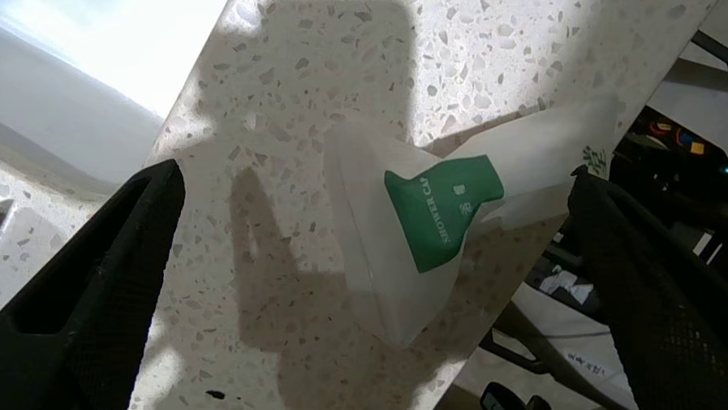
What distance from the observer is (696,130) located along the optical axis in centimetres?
83.1

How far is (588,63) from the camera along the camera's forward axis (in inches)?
6.60

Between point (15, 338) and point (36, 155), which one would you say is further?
point (36, 155)

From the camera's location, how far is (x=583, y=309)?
2.969 feet

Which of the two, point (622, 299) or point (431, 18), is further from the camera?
point (431, 18)

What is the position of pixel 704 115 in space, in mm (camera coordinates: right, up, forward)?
(514, 135, 826)

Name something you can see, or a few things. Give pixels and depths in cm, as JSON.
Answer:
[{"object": "speckled counter", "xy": [269, 366], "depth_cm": 18.2}]

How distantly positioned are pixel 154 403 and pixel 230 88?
0.372 ft

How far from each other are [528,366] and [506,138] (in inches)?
35.02

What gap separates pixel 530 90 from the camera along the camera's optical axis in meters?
0.168

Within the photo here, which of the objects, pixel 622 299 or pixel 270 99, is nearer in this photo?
pixel 622 299

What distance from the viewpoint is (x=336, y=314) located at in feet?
0.590

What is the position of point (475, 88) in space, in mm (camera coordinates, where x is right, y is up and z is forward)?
(34, 36, 166)

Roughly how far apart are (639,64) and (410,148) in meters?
0.080

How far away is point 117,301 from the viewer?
0.298 ft

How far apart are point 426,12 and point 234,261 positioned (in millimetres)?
98

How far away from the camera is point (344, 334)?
182mm

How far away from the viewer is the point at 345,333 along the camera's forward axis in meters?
0.182
